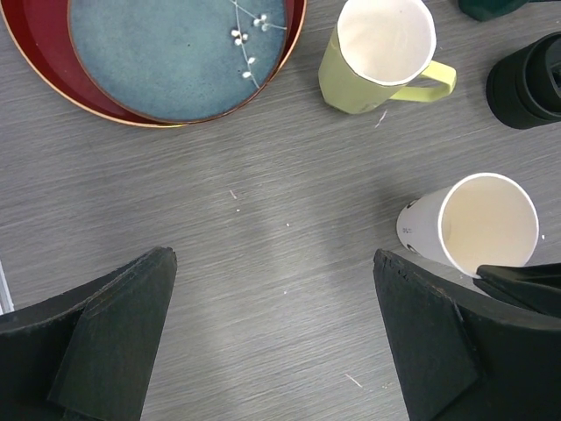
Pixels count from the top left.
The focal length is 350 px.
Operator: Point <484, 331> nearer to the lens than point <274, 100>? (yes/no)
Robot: yes
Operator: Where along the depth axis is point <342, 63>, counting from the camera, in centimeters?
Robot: 27.4 centimeters
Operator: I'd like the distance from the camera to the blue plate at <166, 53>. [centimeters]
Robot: 34.9 centimeters
